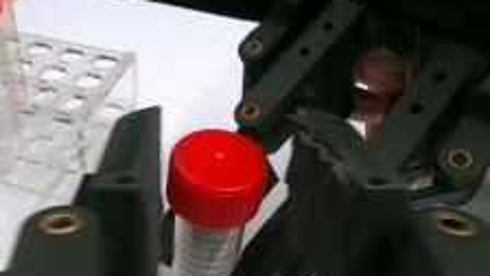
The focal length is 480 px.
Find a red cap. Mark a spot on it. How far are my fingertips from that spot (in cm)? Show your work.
Where the fingertips would meet: at (224, 163), depth ~ 11.4 cm
Red cap: at (217, 174), depth ~ 9.7 cm
Forward = object depth - fingertip depth = 9.7 - 11.4 = -1.7 cm
Right of the fingertips ~ -0.3 cm
Down from the fingertips ~ 0.1 cm
Total distance = sqrt(forward**2 + right**2 + down**2) = sqrt((-1.7)**2 + (-0.3)**2 + 0.1**2) = 1.7 cm
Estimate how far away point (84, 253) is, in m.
0.064
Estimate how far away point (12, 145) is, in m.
0.303
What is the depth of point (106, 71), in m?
0.299
